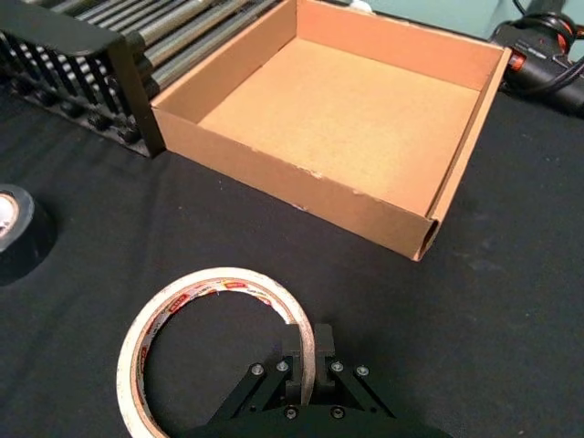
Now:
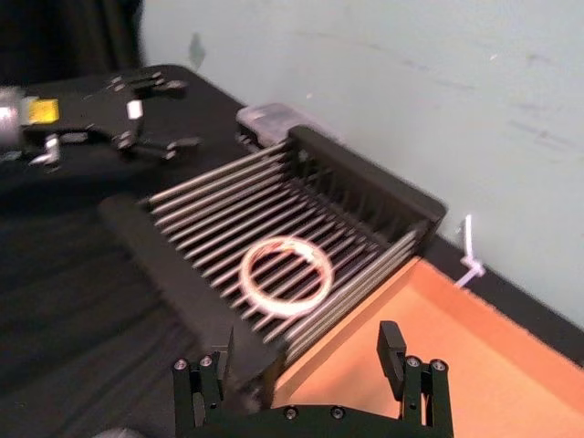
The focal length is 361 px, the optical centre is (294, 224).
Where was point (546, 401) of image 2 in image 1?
[438, 87]
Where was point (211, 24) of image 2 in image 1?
out of view
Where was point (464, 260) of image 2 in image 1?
[351, 7]
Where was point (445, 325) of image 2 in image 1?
[338, 57]
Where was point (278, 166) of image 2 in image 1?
out of view
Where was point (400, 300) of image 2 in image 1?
[289, 49]
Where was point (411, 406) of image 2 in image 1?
on the gripper
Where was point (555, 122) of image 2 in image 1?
out of view
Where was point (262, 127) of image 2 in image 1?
out of view
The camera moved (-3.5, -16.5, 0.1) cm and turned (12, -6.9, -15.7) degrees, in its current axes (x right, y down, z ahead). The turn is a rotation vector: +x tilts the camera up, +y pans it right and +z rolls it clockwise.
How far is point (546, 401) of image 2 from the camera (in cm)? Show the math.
In image 1: (438, 87)
Lens distortion: small
With the camera's turn undone = (438, 87) rotated by (-12, 6.9, 15.7) degrees = (506, 211)
Disparity in y = 211 - 401 = -190 px
Pixels from centre = 211 - 224 = -13 px
Depth = (focal length * move down - pixels from centre * move ahead) / disparity = (361 * (-16.5) - (-13) * 0.1) / (-190) = (-5956.5 - (-1.3)) / (-190) = -5955.2 / (-190) = 31.3 cm
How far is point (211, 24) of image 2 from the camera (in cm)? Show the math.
In image 1: out of view, so can't triangulate
Depth: about 68.5 cm
